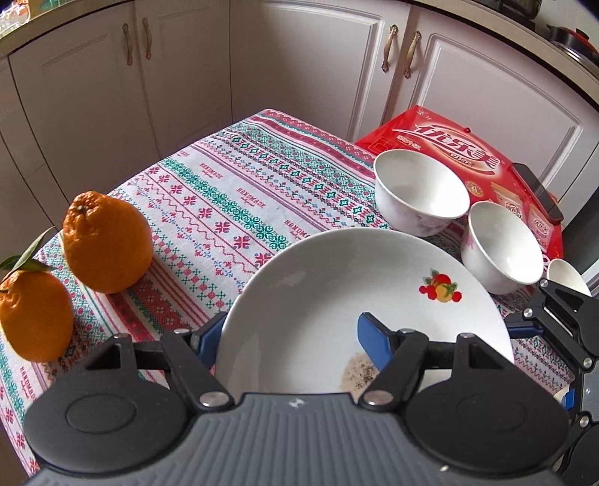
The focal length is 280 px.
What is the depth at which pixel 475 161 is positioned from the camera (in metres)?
0.432

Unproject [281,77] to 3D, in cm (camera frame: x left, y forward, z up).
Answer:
(5.1, 82.1, 59.2)

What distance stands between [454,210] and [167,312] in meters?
0.298

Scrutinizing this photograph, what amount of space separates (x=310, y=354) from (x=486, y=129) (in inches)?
28.91

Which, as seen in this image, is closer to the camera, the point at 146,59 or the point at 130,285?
the point at 130,285

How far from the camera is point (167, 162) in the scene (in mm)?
325

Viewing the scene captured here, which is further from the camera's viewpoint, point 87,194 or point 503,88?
point 503,88

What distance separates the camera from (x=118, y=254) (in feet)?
0.594

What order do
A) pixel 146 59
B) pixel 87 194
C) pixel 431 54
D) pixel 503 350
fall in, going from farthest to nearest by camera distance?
pixel 146 59 → pixel 431 54 → pixel 87 194 → pixel 503 350

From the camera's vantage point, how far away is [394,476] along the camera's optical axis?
0.118 ft

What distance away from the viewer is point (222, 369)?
0.371 feet

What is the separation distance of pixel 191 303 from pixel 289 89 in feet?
2.824

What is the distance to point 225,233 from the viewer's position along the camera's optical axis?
264 mm

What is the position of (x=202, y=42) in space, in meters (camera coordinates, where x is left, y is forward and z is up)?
(0.322, 0.716, 0.717)

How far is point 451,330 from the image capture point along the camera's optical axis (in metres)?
0.156

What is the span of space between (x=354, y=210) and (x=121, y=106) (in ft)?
2.597

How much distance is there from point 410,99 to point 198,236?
2.254ft

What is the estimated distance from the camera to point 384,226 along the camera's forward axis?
29.1cm

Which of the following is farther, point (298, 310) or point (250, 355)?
point (298, 310)

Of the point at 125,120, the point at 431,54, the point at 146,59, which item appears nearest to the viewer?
the point at 431,54

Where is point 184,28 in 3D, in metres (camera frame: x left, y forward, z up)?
(0.358, 0.622, 0.713)

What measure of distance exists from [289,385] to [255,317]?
1.56 inches

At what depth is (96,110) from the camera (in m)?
0.574
